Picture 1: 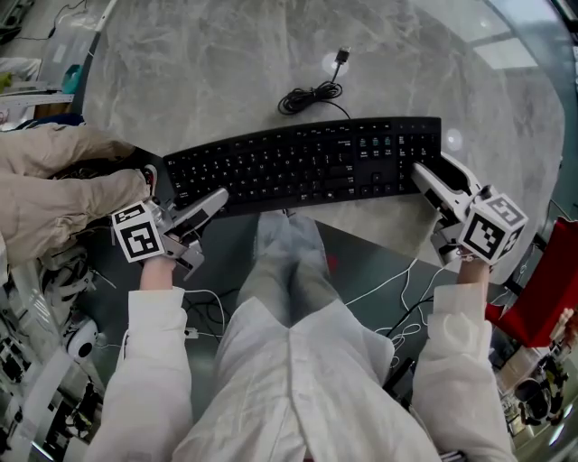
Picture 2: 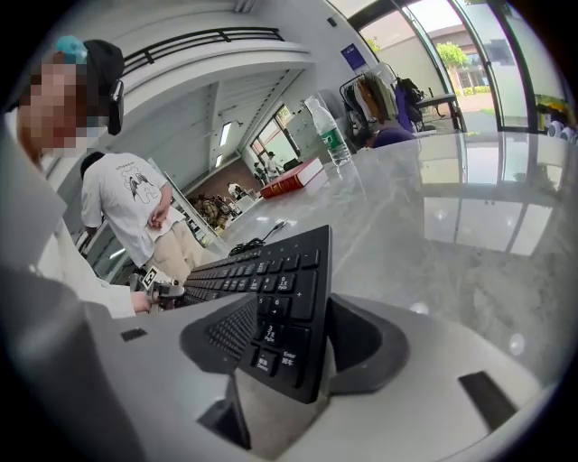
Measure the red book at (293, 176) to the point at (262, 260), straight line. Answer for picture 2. Best guess: 36.7 cm.
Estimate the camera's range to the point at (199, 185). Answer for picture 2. The depth is 442.8 cm.
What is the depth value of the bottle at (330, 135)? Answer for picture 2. It's 36.9 cm away.
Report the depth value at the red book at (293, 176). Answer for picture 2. About 44.1 cm from the camera.
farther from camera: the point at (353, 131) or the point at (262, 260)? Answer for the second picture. The point at (353, 131) is the more distant one.
